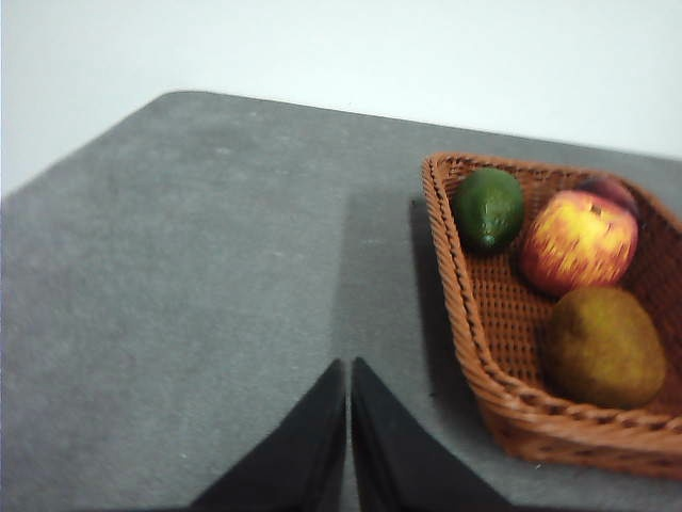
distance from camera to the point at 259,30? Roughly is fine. About 0.64 metres.
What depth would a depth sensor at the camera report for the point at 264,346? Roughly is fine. About 0.29 metres.
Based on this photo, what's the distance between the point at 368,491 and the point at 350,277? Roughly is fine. About 0.26 metres.
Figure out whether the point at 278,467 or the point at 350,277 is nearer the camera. The point at 278,467.
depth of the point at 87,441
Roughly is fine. About 0.22 metres.
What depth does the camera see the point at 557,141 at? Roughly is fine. About 0.72 metres.
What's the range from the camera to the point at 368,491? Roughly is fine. About 0.10 metres.
